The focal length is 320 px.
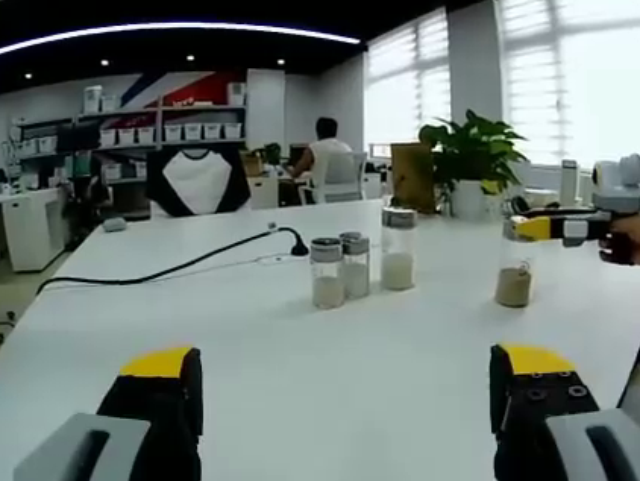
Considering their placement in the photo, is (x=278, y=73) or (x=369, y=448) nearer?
(x=369, y=448)

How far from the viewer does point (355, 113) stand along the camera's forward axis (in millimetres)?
4479

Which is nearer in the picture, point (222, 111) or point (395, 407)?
point (395, 407)

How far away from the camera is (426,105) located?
3.176m

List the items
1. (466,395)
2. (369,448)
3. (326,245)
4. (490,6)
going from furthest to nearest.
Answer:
(490,6) → (326,245) → (466,395) → (369,448)

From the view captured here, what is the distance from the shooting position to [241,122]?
4.857 meters

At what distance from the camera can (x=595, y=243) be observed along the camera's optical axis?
1.972 ft

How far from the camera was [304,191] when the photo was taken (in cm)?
289.6

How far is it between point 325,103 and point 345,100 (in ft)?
2.227

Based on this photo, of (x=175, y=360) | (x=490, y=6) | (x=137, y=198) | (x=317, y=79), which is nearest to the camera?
(x=175, y=360)

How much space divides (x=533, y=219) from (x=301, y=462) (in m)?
0.356

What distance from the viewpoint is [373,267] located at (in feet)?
1.881

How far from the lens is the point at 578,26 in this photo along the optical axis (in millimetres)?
1357

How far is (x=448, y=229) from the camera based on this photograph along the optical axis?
2.739 feet

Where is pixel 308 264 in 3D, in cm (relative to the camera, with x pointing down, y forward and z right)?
(4.6, 59.7, -2.2)

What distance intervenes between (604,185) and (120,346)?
23.95 inches

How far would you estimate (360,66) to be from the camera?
4.216 m

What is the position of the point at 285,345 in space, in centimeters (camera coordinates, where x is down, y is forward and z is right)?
(11.6, 34.0, -3.9)

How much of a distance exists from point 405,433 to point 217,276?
419mm

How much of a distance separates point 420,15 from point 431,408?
3.902 meters

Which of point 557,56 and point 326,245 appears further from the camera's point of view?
point 557,56

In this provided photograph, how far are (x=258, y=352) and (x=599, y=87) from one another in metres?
2.575

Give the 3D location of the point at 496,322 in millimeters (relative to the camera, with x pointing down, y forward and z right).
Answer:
(109, 349, 220)
